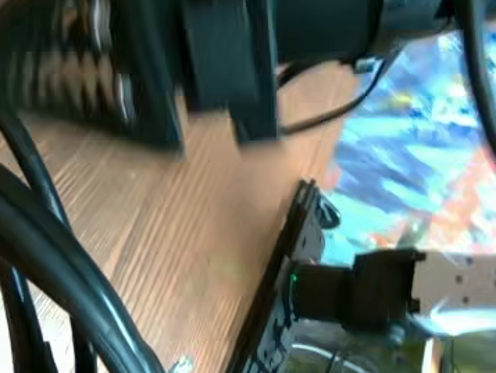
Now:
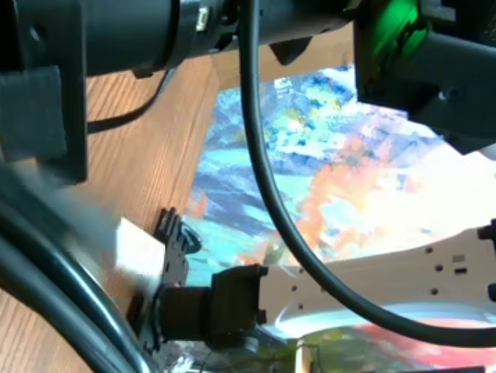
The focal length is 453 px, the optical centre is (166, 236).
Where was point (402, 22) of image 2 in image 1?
moved
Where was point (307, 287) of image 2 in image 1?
[477, 278]
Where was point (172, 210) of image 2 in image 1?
[312, 183]
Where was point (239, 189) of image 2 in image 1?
[380, 162]
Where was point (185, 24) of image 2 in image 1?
moved
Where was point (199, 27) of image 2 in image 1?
moved
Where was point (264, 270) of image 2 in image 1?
[421, 256]
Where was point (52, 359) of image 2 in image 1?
[186, 326]
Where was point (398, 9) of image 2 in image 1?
out of view
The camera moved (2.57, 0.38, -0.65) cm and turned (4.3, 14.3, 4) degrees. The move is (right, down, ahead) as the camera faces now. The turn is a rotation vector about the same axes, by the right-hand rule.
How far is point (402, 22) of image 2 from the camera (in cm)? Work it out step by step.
In image 1: it moved, so can't triangulate
Depth by eye ≈ 13.5 cm
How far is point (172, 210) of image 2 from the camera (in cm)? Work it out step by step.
In image 1: (312, 183)
Lens distortion: small
Corrected for the turn = (312, 183) rotated by (-4.3, -14.3, -4) degrees = (191, 213)
Shift in x = 191 - 172 = 19 px
Pixels from centre = 191 - 166 = 25 px
Depth = (focal length * move right - pixels from centre * move ahead) / shift = (453 * 2.57 - 25 * (-0.65)) / 19 = (1164.21 - (-16.25)) / 19 = 1180.46 / 19 = 62.1 cm
